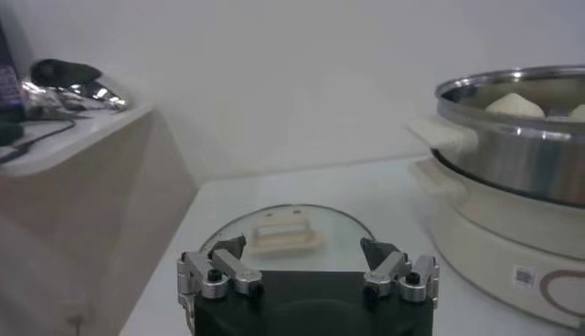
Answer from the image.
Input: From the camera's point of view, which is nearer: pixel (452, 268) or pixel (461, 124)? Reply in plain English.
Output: Out of pixel (452, 268) and pixel (461, 124), closest to the camera is pixel (461, 124).
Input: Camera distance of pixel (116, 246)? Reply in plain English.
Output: The camera sees pixel (116, 246) at a depth of 82.5cm.
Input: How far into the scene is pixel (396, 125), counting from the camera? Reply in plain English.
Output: Measured from the camera, pixel (396, 125) is 68.6cm away.
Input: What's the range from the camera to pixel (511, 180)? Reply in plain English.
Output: The range from the camera to pixel (511, 180) is 27.9cm.
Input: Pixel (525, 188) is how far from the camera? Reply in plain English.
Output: Pixel (525, 188) sits 27.2cm from the camera.
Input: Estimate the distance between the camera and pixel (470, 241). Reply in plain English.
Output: The distance between the camera and pixel (470, 241) comes out to 34.7cm.
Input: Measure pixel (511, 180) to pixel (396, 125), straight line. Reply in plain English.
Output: A straight line from pixel (511, 180) to pixel (396, 125) would be 42.3cm long.
